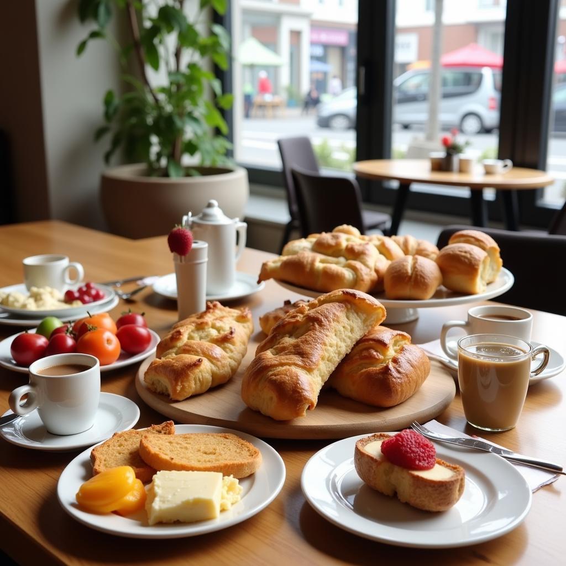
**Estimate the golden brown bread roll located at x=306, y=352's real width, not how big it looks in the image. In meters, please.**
~0.08 m.

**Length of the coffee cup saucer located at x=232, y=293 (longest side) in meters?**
~0.16 m.

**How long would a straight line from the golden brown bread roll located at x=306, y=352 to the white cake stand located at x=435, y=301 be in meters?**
~0.28 m.

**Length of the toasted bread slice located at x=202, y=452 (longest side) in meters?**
~0.12 m.

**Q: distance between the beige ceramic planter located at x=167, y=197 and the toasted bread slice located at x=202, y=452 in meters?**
~2.18 m.

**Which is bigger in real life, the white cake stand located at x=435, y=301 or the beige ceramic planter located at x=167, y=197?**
The beige ceramic planter.

